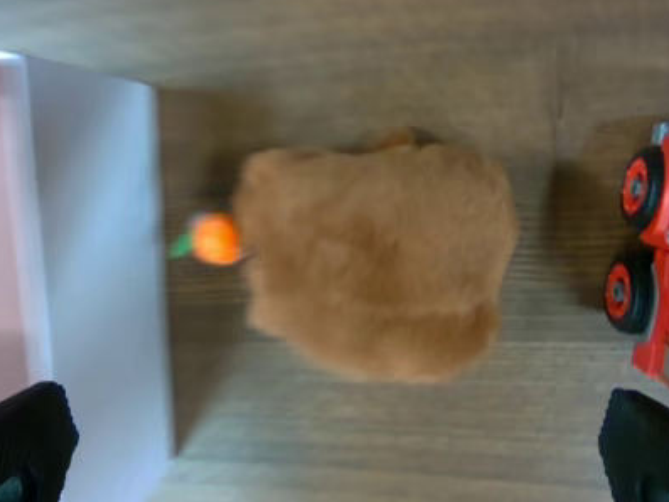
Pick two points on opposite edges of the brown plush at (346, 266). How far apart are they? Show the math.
Actual size ~ 9.7 cm
Opposite edges: (248, 279), (512, 245)
Size in the image = sqrt((512 - 248)**2 + (279 - 245)**2) = 266 px
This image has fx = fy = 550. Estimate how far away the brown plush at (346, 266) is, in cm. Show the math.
Depth = focal length * actual size / size in the image = 550 * 9.7 / 266 = 20.1 cm
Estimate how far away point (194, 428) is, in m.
0.273
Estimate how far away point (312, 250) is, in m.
0.195
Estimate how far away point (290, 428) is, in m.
0.266
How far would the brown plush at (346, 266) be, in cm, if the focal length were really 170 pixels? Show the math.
Depth = focal length * actual size / size in the image = 170 * 9.7 / 266 = 6.2 cm
